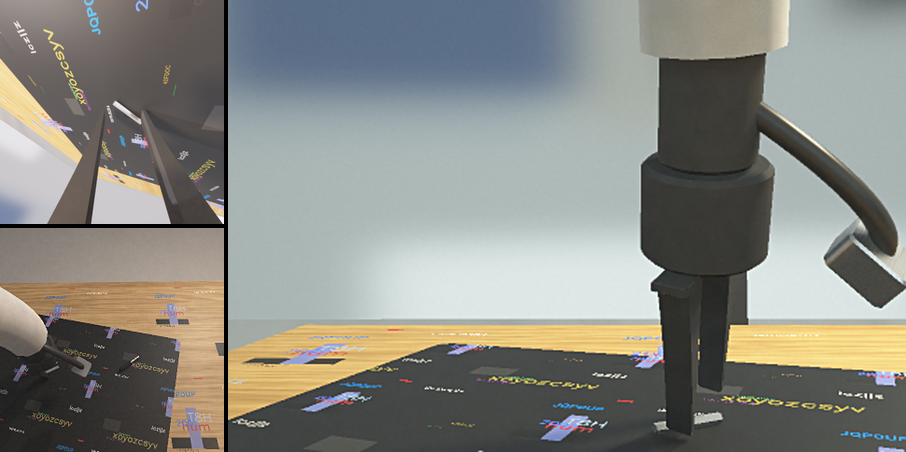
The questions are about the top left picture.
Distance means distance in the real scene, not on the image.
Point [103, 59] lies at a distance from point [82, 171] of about 0.106 meters.
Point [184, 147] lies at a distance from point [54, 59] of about 0.229 meters.
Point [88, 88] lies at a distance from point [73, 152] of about 0.346 meters.
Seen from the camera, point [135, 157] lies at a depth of 0.250 meters.
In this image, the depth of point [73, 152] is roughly 0.410 meters.
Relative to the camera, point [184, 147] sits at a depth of 0.168 meters.
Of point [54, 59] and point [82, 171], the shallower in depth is point [82, 171].
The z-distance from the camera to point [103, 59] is 0.112 meters.
